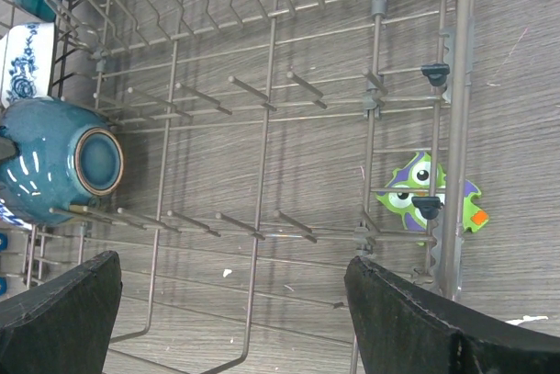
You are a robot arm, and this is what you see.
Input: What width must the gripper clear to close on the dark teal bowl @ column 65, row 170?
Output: about 9.3 centimeters
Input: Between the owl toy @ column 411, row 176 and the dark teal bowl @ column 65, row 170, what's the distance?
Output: about 27.3 centimeters
